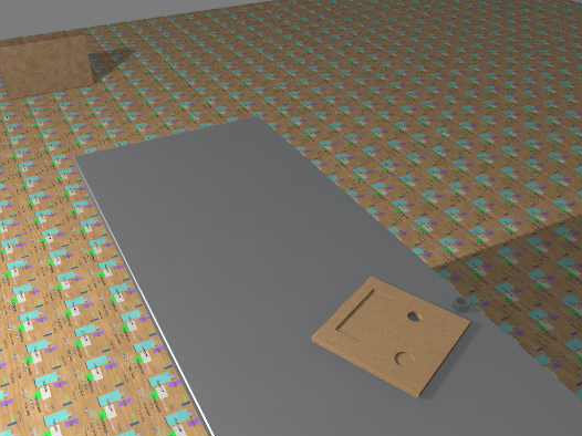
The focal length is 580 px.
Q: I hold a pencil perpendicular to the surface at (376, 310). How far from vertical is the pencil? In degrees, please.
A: 1 degree.
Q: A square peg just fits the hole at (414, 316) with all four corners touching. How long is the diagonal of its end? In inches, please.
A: 0.9 in.
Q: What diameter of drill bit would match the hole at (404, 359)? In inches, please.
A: 1.2 in.
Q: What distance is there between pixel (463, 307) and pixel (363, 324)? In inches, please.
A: 7.0 in.
